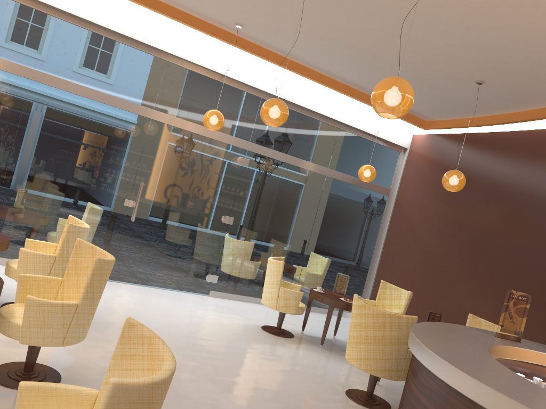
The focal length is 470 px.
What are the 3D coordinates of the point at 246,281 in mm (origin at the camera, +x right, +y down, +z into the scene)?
(-452, 1327, 8090)

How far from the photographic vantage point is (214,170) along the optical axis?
24.9ft

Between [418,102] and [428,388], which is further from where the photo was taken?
[418,102]

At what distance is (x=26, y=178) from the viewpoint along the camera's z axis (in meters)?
6.37

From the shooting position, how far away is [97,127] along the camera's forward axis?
22.0 feet

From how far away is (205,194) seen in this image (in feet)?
24.8

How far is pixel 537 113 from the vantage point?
667 centimetres

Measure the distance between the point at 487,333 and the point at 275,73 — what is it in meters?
5.29

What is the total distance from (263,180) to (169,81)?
2204 mm

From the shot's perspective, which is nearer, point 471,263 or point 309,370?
point 309,370

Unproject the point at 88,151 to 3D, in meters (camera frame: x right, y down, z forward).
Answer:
(-2.61, -0.75, 6.69)

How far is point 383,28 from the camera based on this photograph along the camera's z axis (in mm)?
5445

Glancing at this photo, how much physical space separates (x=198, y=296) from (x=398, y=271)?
12.3ft

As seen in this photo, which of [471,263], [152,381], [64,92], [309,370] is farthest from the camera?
[471,263]

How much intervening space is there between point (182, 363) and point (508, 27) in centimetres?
459

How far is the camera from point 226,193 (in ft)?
25.4

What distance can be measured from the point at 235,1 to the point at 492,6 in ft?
9.61

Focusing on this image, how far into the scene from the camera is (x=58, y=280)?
380 cm

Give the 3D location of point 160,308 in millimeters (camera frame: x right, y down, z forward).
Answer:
(-1498, 1384, 6279)

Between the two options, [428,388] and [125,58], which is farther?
[125,58]

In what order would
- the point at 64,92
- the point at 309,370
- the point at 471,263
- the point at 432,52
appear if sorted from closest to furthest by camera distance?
the point at 309,370 < the point at 432,52 < the point at 64,92 < the point at 471,263

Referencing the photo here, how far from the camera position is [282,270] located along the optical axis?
20.8 ft

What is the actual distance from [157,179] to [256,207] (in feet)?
5.75
